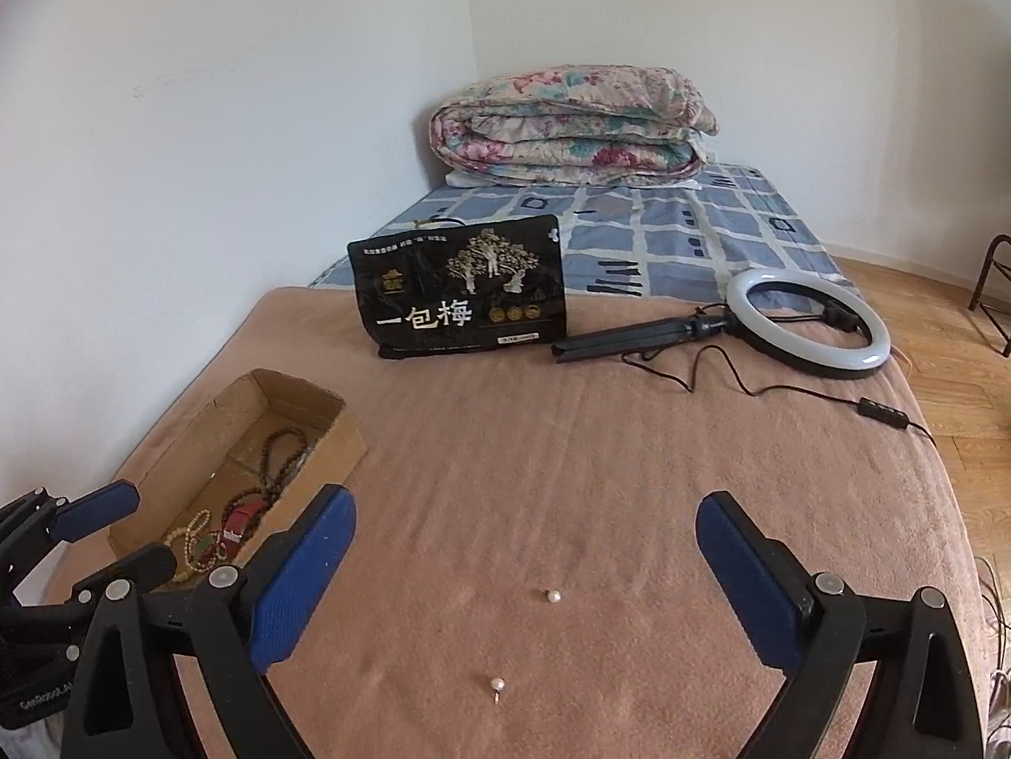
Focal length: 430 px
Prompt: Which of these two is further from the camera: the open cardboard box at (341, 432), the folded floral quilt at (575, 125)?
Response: The folded floral quilt

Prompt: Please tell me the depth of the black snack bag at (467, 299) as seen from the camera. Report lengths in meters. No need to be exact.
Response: Roughly 0.47 m

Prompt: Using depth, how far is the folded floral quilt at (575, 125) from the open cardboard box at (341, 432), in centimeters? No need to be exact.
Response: Roughly 94 cm

